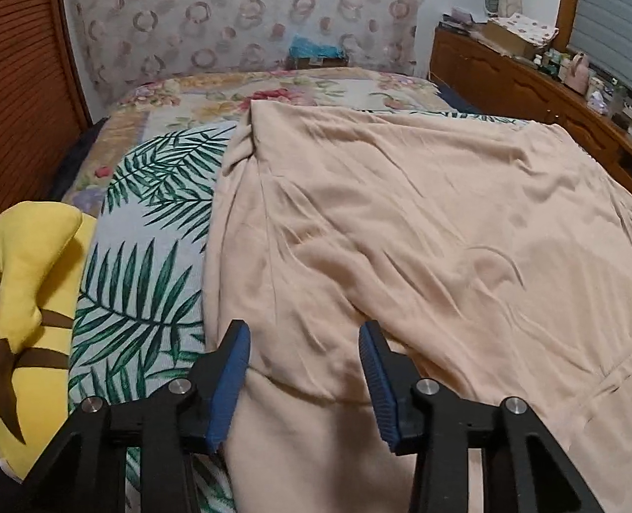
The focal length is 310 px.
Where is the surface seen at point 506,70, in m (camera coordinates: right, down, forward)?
(1.074, -1.028, 1.243)

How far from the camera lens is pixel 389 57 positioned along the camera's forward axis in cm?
176.4

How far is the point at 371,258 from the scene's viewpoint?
0.567 ft

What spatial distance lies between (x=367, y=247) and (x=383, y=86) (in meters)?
1.21

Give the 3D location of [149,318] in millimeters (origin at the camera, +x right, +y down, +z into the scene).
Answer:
(-91, 34, 149)

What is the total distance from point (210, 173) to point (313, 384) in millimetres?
179

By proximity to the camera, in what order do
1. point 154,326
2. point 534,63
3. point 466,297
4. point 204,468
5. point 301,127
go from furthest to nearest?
point 534,63 → point 301,127 → point 466,297 → point 154,326 → point 204,468

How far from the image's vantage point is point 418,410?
7.1cm

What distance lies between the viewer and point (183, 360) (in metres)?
0.14

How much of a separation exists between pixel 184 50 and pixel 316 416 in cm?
201.5

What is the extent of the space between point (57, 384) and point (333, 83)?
49.21 inches

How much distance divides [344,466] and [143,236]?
0.18 m

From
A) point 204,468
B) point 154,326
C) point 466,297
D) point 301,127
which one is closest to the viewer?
point 204,468

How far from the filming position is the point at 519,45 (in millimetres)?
1136

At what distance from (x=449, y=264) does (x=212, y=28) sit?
6.353 ft

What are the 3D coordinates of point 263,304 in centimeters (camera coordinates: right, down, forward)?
(-2.6, 2.4, 15.0)

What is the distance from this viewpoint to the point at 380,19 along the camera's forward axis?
5.028 feet

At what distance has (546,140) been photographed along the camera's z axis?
32.3cm

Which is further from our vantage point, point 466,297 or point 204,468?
point 466,297

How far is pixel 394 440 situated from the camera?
0.06 meters

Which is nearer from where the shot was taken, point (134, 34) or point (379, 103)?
point (379, 103)

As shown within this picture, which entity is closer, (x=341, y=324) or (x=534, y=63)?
(x=341, y=324)

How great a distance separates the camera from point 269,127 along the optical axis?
234 mm
